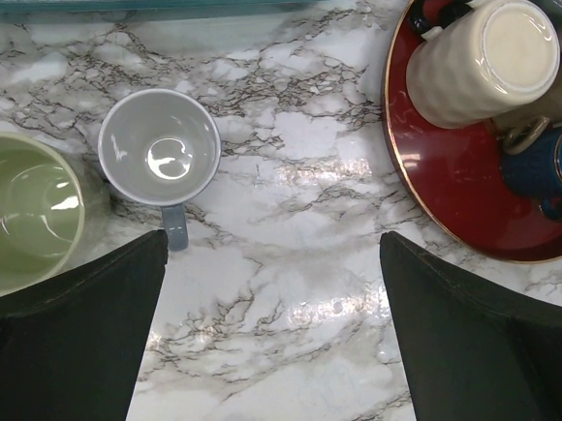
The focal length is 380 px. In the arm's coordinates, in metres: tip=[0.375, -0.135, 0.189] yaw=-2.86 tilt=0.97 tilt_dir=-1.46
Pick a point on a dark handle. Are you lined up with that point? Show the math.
Dark handle: pixel (422, 26)
Going straight down, the gripper lands at: (229, 230)
Gap right in the image ≈ 0.166 m
Gap up in the image ≈ 0.183 m
Image right, in the arm's axes = (cos(yaw), sin(yaw)) = (cos(-2.86), sin(-2.86)) = (-0.961, -0.278)
Image up, in the arm's axes = (-sin(yaw), cos(yaw)) = (0.278, -0.961)
Move = gap right * image right + gap up * image up = 0.166 * (-0.961, -0.278) + 0.183 * (0.278, -0.961) = (-0.109, -0.222) m
Target = tip + move = (0.375, -0.135) + (-0.109, -0.222) = (0.266, -0.357) m
Length of the move = sqrt((-0.109)^2 + (-0.222)^2) = 0.247 m
Lined up (within 0.02 m)? 0.247 >= 0.02, so no
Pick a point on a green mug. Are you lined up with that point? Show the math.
Green mug: pixel (41, 200)
Going straight down, the gripper lands at: (229, 230)
Gap right in the image ≈ -0.140 m
Gap up in the image ≈ 0.023 m
Image right, in the arm's axes = (cos(yaw), sin(yaw)) = (cos(-2.86), sin(-2.86)) = (-0.961, -0.278)
Image up, in the arm's axes = (-sin(yaw), cos(yaw)) = (0.278, -0.961)
Move = gap right * image right + gap up * image up = -0.140 * (-0.961, -0.278) + 0.023 * (0.278, -0.961) = (0.141, 0.017) m
Target = tip + move = (0.375, -0.135) + (0.141, 0.017) = (0.516, -0.118) m
Length of the move = sqrt(0.141^2 + 0.017^2) = 0.142 m
Lined up (within 0.02 m)? 0.142 >= 0.02, so no
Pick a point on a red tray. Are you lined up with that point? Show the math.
Red tray: pixel (448, 166)
Going straight down, the gripper lands at: (229, 230)
Gap right in the image ≈ 0.205 m
Gap up in the image ≈ 0.059 m
Image right, in the arm's axes = (cos(yaw), sin(yaw)) = (cos(-2.86), sin(-2.86)) = (-0.961, -0.278)
Image up, in the arm's axes = (-sin(yaw), cos(yaw)) = (0.278, -0.961)
Move = gap right * image right + gap up * image up = 0.205 * (-0.961, -0.278) + 0.059 * (0.278, -0.961) = (-0.181, -0.114) m
Target = tip + move = (0.375, -0.135) + (-0.181, -0.114) = (0.194, -0.249) m
Length of the move = sqrt((-0.181)^2 + (-0.114)^2) = 0.214 m
Lined up (within 0.02 m)? 0.214 >= 0.02, so no
